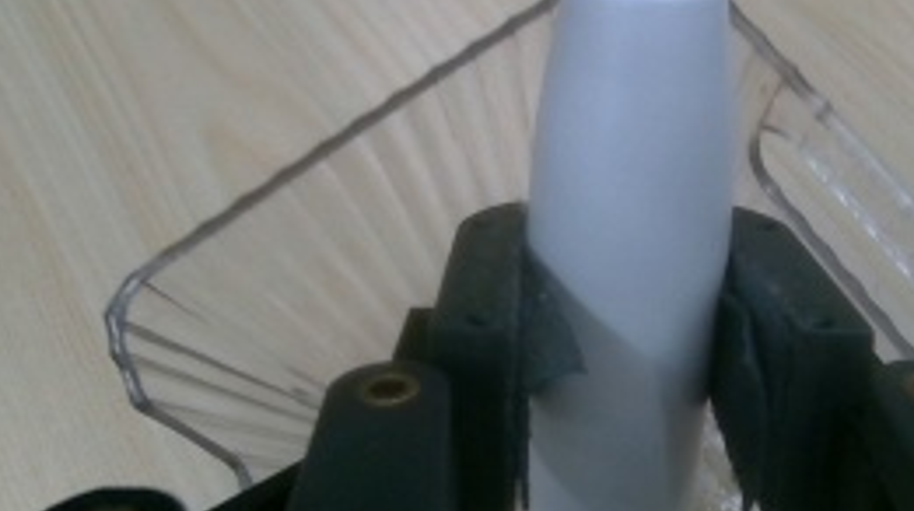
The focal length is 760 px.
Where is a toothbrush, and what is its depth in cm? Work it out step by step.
Position in the image: (632, 162)
Edge pixels: (530, 212), (729, 214)
Apparent span = √((729 − 530)² + (214 − 212)²) = 199 px
Physical span ≈ 2.3 cm
Distance = focal length × physical span ÷ apparent span = 760 × 2.3 ÷ 199 = 8.8 cm
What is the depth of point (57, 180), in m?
0.22
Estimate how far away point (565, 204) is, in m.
0.09
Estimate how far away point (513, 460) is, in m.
0.08
